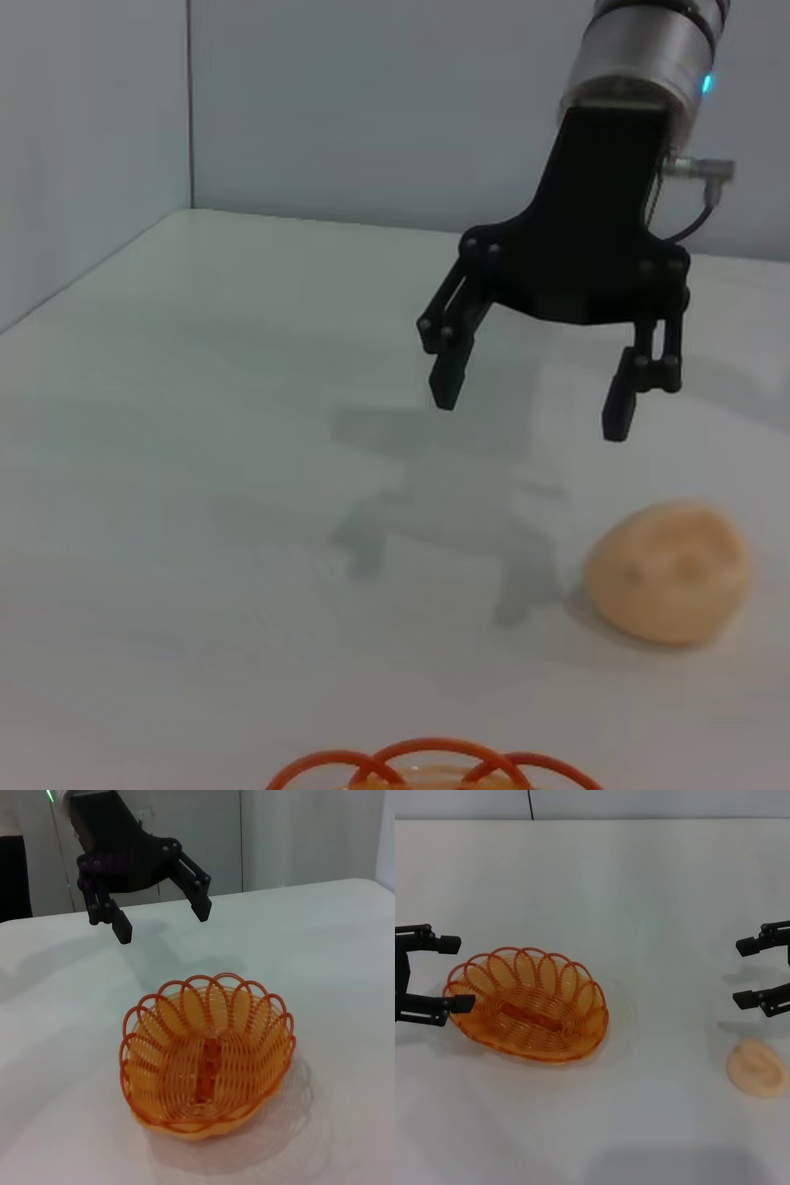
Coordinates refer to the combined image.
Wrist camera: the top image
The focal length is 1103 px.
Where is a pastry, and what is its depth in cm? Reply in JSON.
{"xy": [669, 575], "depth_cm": 43.9}
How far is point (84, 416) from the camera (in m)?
0.63
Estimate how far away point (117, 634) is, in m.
0.46
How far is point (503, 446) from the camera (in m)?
0.60
